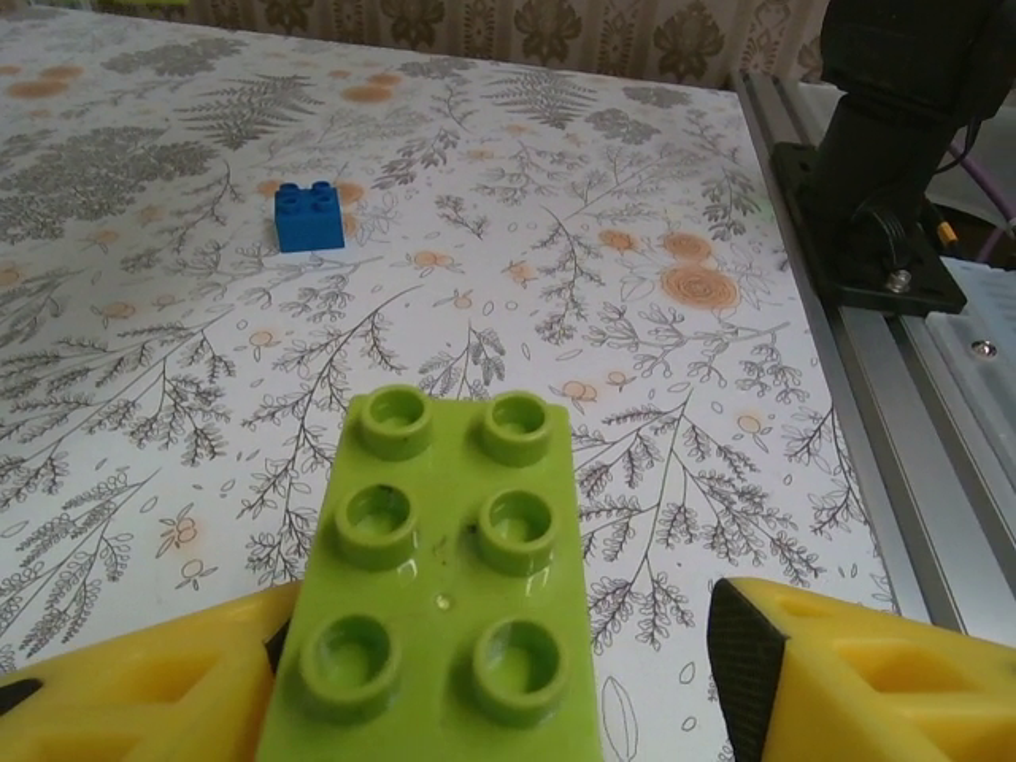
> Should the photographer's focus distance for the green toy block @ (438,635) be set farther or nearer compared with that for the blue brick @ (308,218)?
nearer
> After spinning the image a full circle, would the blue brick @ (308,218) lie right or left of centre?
left
